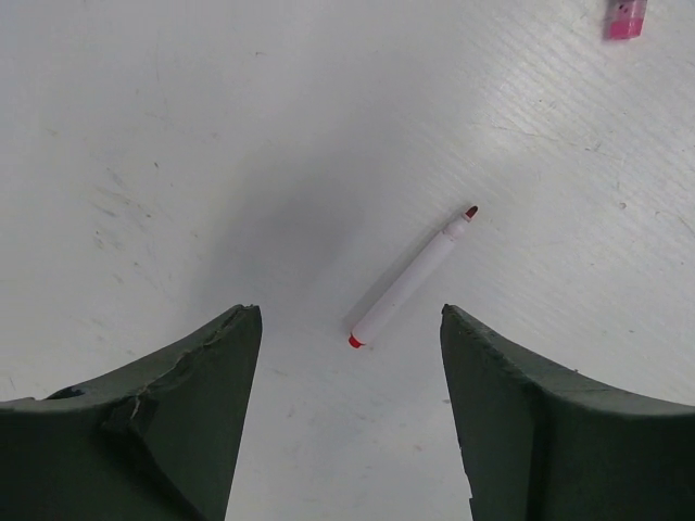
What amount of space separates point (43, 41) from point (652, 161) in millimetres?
273

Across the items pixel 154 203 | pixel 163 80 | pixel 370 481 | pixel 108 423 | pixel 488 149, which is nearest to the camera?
pixel 108 423

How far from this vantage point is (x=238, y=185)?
0.202 meters

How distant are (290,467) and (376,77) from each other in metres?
0.220

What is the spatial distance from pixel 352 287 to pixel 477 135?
0.088m

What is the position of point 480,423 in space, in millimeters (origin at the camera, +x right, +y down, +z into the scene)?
(32, 38, 102)

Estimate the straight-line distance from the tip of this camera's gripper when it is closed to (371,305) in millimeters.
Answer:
60

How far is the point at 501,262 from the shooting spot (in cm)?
18.8

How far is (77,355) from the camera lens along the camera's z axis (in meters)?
0.263

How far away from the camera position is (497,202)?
18.0 cm

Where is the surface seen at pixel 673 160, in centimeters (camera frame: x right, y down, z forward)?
(12.5, -4.0, 16.1)

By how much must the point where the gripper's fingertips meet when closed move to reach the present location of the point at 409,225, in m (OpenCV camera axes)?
(0.028, -0.036, 0.042)

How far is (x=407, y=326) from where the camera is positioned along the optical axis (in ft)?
0.681

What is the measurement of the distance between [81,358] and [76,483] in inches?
9.64

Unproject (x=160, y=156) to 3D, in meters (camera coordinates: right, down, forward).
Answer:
(-0.092, -0.053, 0.206)

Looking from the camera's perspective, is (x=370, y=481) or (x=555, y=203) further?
(x=370, y=481)

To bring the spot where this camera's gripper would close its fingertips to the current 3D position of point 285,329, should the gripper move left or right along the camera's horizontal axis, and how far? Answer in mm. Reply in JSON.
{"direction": "left", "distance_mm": 33}

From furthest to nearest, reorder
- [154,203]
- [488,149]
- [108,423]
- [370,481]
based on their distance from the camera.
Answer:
[370,481] > [154,203] > [488,149] > [108,423]

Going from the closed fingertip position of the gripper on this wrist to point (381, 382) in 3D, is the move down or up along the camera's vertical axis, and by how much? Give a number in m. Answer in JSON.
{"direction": "down", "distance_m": 0.043}

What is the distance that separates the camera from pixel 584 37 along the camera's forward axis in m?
0.154

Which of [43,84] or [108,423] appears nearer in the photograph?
[108,423]

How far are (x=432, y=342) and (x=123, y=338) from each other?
17.9cm

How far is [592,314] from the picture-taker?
0.613 feet

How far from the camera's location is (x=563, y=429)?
0.063 meters

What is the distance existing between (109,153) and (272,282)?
0.104 meters

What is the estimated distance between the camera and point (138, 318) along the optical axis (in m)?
0.242
